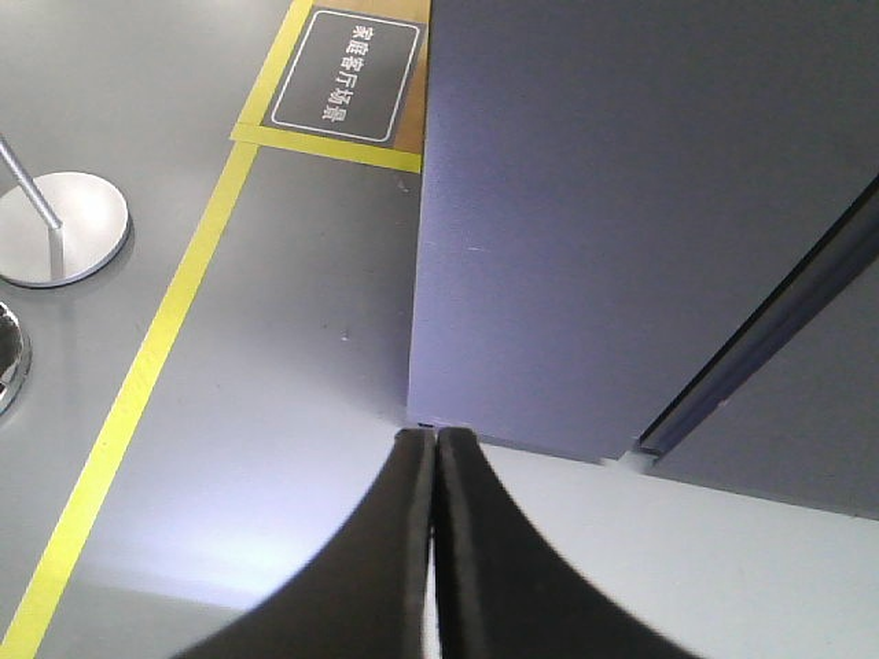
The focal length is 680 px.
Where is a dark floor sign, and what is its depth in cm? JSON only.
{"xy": [349, 69], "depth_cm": 166.5}
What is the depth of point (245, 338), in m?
1.267
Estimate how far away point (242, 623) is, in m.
0.065
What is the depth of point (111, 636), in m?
0.995
